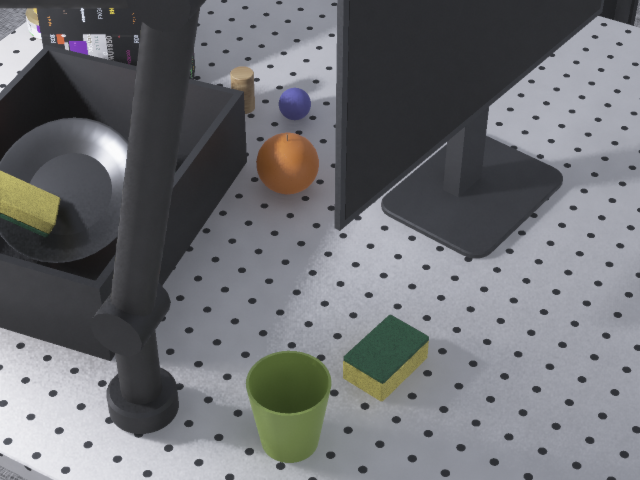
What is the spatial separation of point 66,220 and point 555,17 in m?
0.687

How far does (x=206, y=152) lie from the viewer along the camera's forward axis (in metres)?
1.645

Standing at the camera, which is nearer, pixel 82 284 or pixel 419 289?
pixel 82 284

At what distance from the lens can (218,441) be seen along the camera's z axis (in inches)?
56.51

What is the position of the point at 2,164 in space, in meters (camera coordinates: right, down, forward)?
(-0.407, -0.097, 1.656)

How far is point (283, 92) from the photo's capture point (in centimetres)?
185.3

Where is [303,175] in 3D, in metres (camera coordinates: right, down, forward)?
(-0.022, -0.085, 1.702)

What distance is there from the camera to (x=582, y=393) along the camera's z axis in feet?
4.881

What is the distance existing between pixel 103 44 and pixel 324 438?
0.733 meters

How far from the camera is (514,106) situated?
1893 mm

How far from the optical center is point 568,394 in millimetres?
1487

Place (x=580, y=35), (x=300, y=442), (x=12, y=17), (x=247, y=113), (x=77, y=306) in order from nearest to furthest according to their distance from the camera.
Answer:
1. (x=300, y=442)
2. (x=77, y=306)
3. (x=247, y=113)
4. (x=580, y=35)
5. (x=12, y=17)

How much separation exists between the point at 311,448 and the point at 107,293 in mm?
291

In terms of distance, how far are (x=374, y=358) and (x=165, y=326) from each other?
266mm

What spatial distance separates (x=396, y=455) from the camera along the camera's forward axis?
1.421 meters

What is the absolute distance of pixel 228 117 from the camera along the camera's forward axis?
168.7cm

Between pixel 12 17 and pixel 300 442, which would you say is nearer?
pixel 300 442
